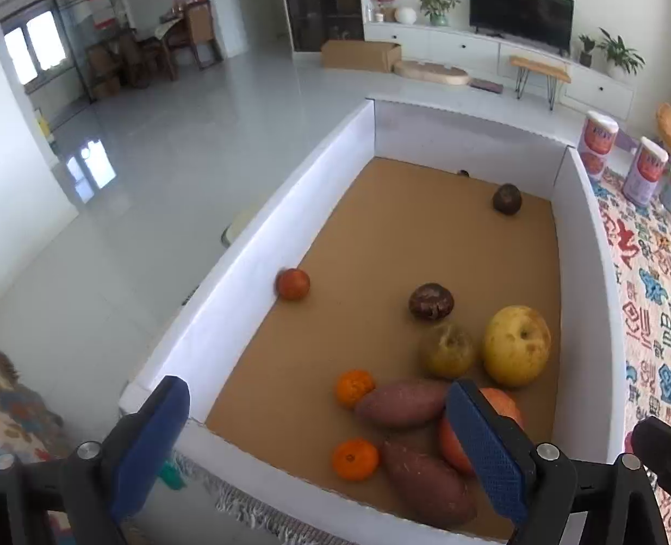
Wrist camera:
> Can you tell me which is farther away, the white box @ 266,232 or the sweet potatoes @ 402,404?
The white box
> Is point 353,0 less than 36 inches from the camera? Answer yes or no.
No
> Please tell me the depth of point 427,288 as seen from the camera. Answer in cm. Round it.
29 centimetres
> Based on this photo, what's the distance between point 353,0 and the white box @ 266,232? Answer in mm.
3090 millimetres
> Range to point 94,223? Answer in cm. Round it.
144 centimetres
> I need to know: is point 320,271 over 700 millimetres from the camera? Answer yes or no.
No
